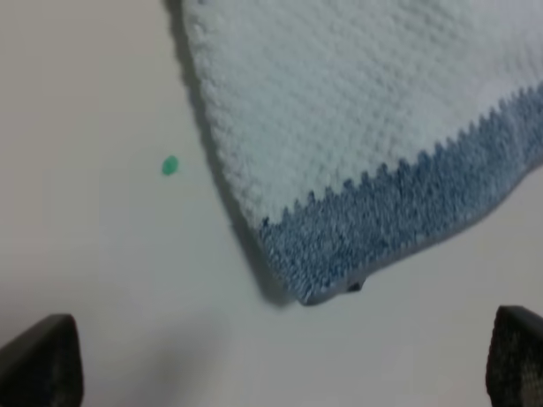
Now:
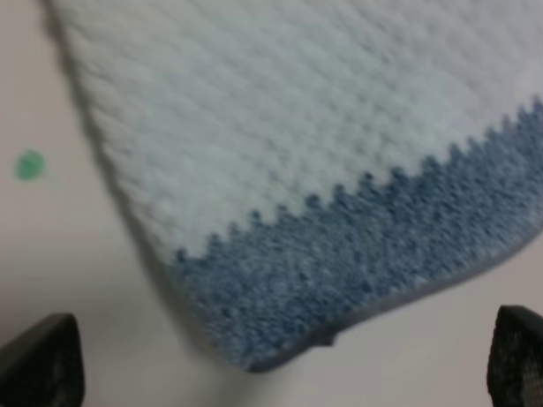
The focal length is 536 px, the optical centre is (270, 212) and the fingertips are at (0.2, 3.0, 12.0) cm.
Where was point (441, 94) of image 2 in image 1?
[427, 110]
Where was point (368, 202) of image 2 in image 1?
[384, 183]
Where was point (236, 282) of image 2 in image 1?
[298, 240]
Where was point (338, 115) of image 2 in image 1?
[362, 126]
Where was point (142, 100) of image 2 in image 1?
[245, 121]
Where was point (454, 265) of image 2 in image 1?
[442, 226]
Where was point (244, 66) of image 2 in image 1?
[302, 97]
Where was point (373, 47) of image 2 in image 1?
[382, 81]
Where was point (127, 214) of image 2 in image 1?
[227, 197]
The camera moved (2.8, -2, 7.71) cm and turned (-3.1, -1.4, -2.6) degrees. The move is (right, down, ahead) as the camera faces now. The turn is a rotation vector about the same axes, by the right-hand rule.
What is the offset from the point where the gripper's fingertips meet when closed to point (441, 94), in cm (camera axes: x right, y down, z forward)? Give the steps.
Same point in image 1: (427, 110)
Lens distortion: small
Without the rotation = (427, 110) rotated by (3.1, 1.4, 2.6) degrees = (448, 86)
Shift in y = 86 - 94 = -8 px, too small to triangulate
Depth ≈ 15.2 cm
Right of the camera = (x - centre x) × depth / focal length = (441 - 270) × 15.2 / 536 = 4.8 cm
Down from the camera = (y - centre y) × depth / focal length = (94 - 212) × 15.2 / 536 = -3.3 cm
From the fingertips = (right, down, depth) - fingertips = (4.8, -3.3, 15.2) - (0.2, 3.0, 12.0) = (4.6, -6.3, 3.2) cm
Would closing now pinch that exact spot? no
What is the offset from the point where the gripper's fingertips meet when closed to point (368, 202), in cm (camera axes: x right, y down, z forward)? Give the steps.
Same point in image 1: (384, 183)
Lens distortion: small
Without the rotation = (384, 183) rotated by (3.1, 1.4, 2.6) degrees = (400, 159)
Shift in y = 159 - 202 = -43 px
Pixels from centre = 159 - 212 = -53 px
Depth = (focal length × move down - pixels from centre × move ahead) / shift = (536 × (-2) - (-53) × 7.71) / (-43) = (-1072 - (-408.63)) / (-43) = -663.37 / (-43) = 15.4 cm
Right of the camera = (x - centre x) × depth / focal length = (368 - 270) × 15.4 / 536 = 2.8 cm
Down from the camera = (y - centre y) × depth / focal length = (202 - 212) × 15.4 / 536 = -0.3 cm
From the fingertips = (right, down, depth) - fingertips = (2.8, -0.3, 15.4) - (0.2, 3.0, 12.0) = (2.6, -3.3, 3.4) cm
Would closing now pinch that exact spot? no
